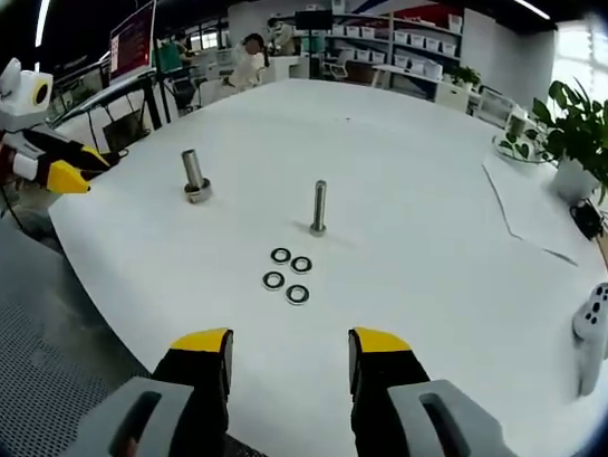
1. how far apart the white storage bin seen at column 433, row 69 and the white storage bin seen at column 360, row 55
2220 mm
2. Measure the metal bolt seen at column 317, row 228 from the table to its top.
59 mm
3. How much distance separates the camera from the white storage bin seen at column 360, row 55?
3555 mm
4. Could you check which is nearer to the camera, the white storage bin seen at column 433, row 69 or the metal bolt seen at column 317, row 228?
the metal bolt
